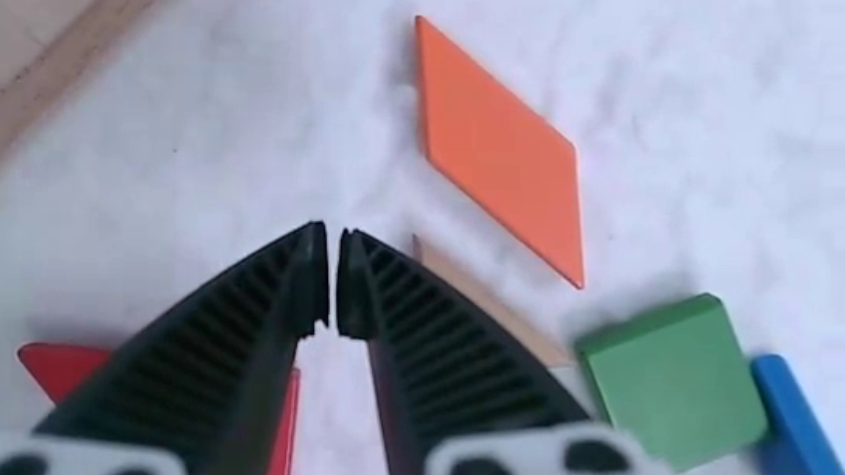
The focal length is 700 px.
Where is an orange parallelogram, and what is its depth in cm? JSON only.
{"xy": [501, 148], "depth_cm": 16.6}
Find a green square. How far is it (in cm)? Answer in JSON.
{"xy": [674, 379], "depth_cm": 16.5}
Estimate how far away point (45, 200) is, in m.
0.173
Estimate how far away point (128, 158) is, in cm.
17.2
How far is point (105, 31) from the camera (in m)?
0.172
